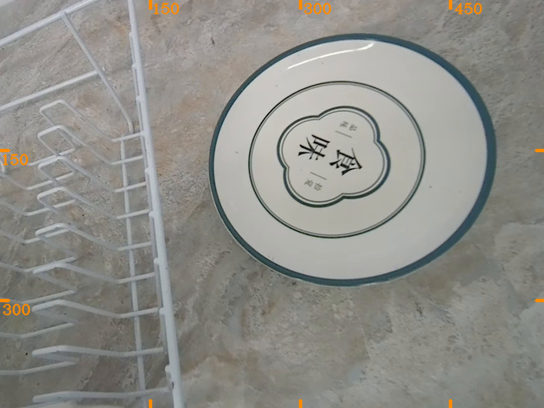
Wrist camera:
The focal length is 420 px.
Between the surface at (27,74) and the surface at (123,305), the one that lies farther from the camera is the surface at (27,74).
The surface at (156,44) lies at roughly 16.4 inches from the camera.
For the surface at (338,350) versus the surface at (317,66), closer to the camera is the surface at (338,350).
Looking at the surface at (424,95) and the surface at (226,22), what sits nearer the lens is the surface at (424,95).
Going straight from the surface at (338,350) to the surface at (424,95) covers 6.8 inches.
